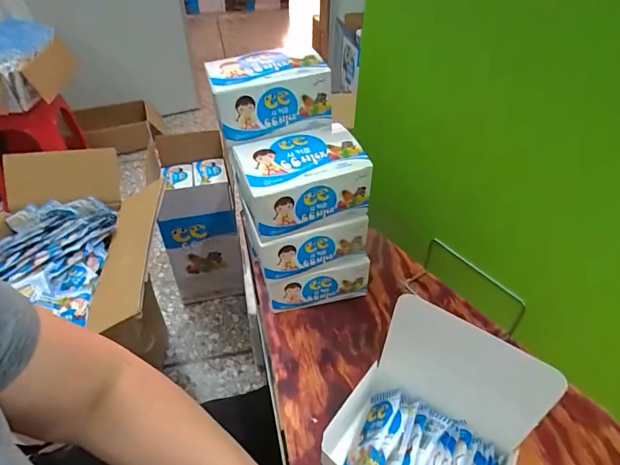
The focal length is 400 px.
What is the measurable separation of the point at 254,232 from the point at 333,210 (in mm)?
98

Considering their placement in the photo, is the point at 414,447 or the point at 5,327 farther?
the point at 414,447

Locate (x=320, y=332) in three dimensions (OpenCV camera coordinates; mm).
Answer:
(13, 137, 546)

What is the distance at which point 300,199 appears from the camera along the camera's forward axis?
1.456 feet

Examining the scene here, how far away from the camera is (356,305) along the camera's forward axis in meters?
0.58

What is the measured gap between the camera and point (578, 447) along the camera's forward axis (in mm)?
443

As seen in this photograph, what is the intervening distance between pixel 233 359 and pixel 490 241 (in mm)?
811

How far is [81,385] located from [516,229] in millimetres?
635

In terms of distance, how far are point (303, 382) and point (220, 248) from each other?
2.482 ft

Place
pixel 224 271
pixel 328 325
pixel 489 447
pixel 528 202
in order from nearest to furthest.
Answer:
pixel 489 447 → pixel 328 325 → pixel 528 202 → pixel 224 271

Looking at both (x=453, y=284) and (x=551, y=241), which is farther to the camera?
(x=551, y=241)

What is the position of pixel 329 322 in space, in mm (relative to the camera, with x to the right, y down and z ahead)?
(27, 126, 557)

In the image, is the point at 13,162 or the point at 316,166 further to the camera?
the point at 13,162

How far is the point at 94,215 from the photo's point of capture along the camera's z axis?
882 mm

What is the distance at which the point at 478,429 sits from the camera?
0.40m

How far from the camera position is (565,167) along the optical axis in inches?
21.68

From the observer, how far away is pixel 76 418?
30.6 centimetres

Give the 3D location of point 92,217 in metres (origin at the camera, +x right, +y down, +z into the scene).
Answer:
(-0.485, -0.033, 0.873)

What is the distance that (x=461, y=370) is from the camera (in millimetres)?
368

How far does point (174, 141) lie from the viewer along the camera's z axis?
1413 millimetres

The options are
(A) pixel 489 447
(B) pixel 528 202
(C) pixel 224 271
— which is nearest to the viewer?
(A) pixel 489 447

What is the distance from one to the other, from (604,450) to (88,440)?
51.9cm

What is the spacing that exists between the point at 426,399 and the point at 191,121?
7.253 ft
